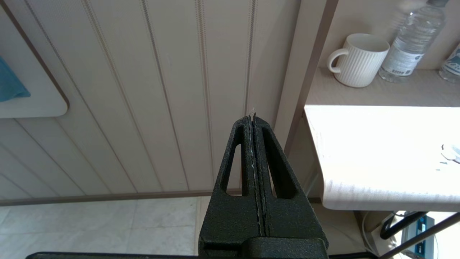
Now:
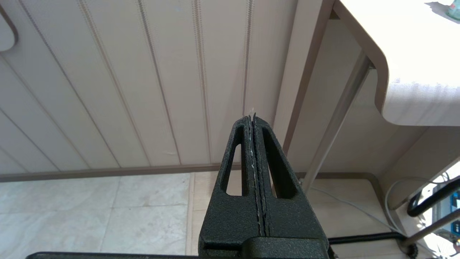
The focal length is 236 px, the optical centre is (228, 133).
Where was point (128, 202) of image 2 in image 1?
[145, 223]
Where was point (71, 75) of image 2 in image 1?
[105, 129]
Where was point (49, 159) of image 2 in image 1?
[78, 187]
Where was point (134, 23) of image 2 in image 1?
[158, 96]
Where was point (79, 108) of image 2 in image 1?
[108, 151]
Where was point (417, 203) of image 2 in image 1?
[389, 226]
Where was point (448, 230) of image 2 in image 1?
[412, 251]
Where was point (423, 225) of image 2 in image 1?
[393, 245]
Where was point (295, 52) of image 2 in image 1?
[280, 121]
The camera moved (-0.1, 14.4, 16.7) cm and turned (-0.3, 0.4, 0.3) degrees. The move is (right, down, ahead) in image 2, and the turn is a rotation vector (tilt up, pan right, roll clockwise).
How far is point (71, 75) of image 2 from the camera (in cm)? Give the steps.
Same point in image 1: (105, 129)
Lens distortion: small
With the camera's turn undone = (105, 129) rotated by (0.3, -0.4, -0.3) degrees = (103, 128)
Parallax in y = 128 - 75 = 53 px
Pixels from centre = 128 - 133 = -5 px
Depth = (focal length * move down - pixels from centre * move ahead) / parallax = (236 * 14.4 - (-5) * 16.7) / 53 = (3398.4 - (-83.5)) / 53 = 3481.9 / 53 = 65.7 cm
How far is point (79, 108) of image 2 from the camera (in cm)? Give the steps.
Same point in image 1: (108, 151)
Lens distortion: small
With the camera's turn undone = (108, 151) rotated by (0.3, -0.4, -0.3) degrees = (106, 150)
Parallax in y = 150 - 108 = 42 px
Pixels from centre = 150 - 133 = 17 px
Depth = (focal length * move down - pixels from centre * move ahead) / parallax = (236 * 14.4 - 17 * 16.7) / 42 = (3398.4 - 283.9) / 42 = 3114.5 / 42 = 74.2 cm
